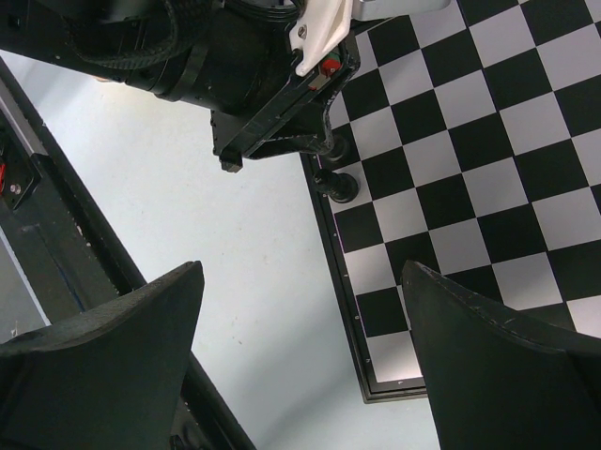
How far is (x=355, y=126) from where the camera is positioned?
0.309m

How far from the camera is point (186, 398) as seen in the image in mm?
389

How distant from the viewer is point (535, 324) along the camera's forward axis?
0.083 meters

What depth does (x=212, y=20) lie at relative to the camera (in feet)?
0.503

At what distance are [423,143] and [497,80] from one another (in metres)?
0.068

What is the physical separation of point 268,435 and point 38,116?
529 millimetres

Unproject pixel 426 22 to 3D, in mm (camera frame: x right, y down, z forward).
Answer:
(97, -163, 290)

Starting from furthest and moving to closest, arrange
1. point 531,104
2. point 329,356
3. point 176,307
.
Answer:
point 329,356, point 531,104, point 176,307

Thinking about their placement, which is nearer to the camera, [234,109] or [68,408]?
[68,408]

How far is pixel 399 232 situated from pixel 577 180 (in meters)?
0.124

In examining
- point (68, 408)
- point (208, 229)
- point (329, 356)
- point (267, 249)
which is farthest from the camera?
point (208, 229)

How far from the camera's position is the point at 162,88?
165 millimetres

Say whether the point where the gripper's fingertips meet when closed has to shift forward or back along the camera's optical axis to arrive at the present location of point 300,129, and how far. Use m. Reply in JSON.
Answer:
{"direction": "forward", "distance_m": 0.090}

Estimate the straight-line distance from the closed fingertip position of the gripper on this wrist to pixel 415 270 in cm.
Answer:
4.4

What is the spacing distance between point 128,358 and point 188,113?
1.207 feet

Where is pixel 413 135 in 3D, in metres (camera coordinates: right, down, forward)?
(0.086, -0.073, 0.290)

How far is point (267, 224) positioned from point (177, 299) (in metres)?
0.243

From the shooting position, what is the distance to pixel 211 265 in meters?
0.386

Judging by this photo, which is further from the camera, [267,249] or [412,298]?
[267,249]

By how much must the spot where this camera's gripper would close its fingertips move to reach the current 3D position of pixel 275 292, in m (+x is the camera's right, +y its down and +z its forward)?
(-0.027, 0.047, 0.205)

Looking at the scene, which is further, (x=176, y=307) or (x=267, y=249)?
(x=267, y=249)

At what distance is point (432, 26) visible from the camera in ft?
0.945

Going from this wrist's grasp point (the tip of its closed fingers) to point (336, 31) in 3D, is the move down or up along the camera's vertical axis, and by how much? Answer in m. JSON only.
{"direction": "up", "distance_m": 0.094}

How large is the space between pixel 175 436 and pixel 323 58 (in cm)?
40.4

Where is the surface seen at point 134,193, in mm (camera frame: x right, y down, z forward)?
(-202, -40, 435)

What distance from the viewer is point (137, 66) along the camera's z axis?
0.146 metres

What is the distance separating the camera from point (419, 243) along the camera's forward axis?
28.4 cm
